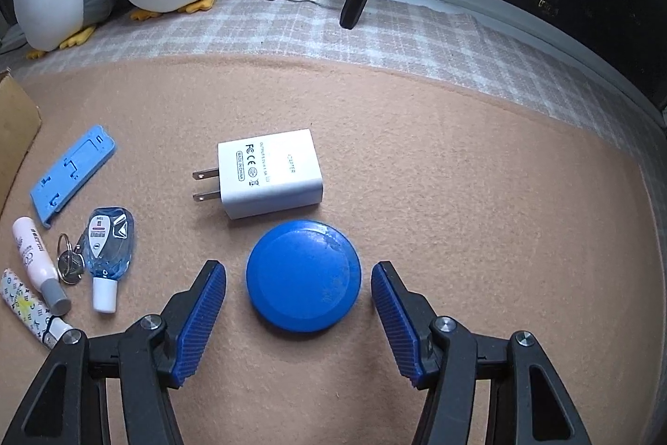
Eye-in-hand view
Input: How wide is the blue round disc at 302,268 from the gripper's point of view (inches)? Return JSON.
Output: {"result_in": 1.9}
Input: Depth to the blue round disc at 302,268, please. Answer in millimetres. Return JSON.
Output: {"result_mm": 117}
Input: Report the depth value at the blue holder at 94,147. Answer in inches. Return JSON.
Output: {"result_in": 6.3}
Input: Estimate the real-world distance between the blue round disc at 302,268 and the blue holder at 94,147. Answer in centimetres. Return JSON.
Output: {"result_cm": 15.9}
